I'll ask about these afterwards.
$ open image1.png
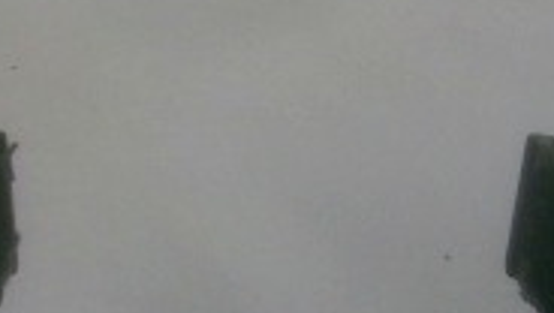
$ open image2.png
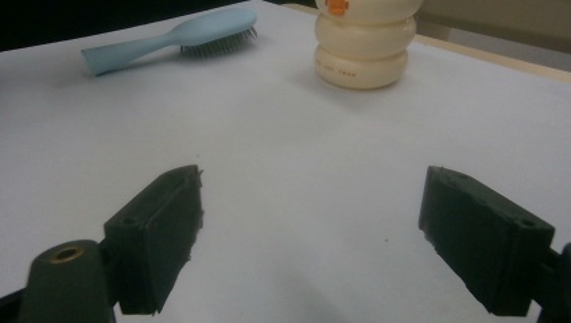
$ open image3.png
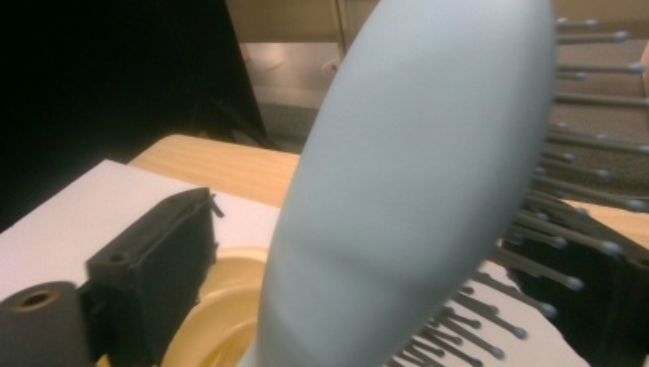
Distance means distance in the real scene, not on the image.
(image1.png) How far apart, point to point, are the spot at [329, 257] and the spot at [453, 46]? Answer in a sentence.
The distance is about 10.4 centimeters.
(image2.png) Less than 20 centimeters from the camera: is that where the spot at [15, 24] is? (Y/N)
N.
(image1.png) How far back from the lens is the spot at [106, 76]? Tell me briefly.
22.0 centimeters from the camera.
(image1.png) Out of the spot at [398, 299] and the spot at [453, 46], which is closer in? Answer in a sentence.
The spot at [398, 299] is the nearer one.
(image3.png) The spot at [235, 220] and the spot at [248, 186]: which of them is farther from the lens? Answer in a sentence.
The spot at [248, 186] is the more distant one.
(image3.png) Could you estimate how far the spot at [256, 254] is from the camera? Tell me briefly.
15.6 centimeters from the camera.
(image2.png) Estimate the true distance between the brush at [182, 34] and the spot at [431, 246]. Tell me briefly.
Best guess: 36.3 centimeters.
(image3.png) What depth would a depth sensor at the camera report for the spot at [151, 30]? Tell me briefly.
Maybe 124.0 centimeters.
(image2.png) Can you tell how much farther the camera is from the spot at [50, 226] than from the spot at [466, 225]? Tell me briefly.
By about 11.0 centimeters.
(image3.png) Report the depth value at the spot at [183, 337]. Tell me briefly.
Somewhere near 15.7 centimeters.
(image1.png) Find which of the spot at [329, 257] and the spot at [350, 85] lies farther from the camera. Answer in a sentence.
It would be the spot at [350, 85].
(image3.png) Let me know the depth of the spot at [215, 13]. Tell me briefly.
118.9 centimeters, roughly.
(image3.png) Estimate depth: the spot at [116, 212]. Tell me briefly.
Depth: 36.9 centimeters.
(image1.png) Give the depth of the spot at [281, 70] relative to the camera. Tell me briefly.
22.5 centimeters or so.
